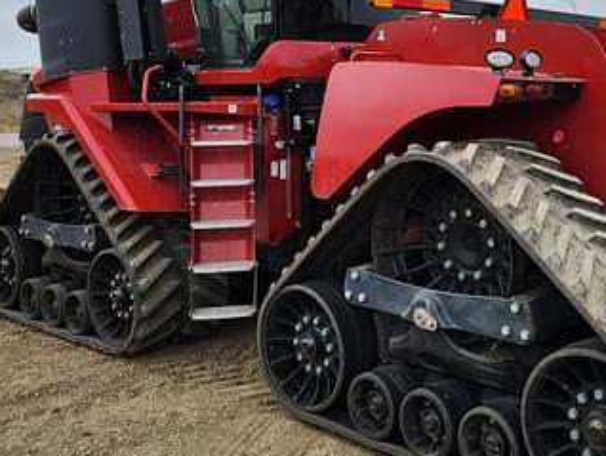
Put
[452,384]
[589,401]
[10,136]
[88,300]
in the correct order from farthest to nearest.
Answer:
[10,136] → [88,300] → [452,384] → [589,401]

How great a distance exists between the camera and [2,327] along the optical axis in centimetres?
713

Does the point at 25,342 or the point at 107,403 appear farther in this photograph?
the point at 25,342

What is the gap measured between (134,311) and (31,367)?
29.8 inches

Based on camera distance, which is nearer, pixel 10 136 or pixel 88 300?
pixel 88 300

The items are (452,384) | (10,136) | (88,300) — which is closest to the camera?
(452,384)

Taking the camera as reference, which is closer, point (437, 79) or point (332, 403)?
point (437, 79)

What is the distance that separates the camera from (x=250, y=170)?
5.44 metres

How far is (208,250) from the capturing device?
5.45 meters

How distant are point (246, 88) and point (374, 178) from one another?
1963 mm

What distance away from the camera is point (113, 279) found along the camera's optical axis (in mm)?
6325

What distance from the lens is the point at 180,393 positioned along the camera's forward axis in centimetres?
535

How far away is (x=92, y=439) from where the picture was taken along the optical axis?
4.73m

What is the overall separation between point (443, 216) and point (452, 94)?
1.95 ft

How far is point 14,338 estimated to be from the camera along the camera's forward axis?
6.79m

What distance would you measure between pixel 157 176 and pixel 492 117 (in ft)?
9.13

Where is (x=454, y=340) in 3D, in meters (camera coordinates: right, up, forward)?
(0.69, -0.51, 3.93)

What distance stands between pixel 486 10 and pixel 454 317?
181cm

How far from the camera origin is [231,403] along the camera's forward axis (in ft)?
16.8

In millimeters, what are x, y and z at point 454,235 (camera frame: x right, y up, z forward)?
(698, -36, 3954)

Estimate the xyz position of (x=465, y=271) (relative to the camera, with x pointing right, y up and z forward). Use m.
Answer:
(0.74, -0.20, 3.90)

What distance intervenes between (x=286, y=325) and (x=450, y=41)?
70.2 inches

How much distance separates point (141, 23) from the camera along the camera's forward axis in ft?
20.0
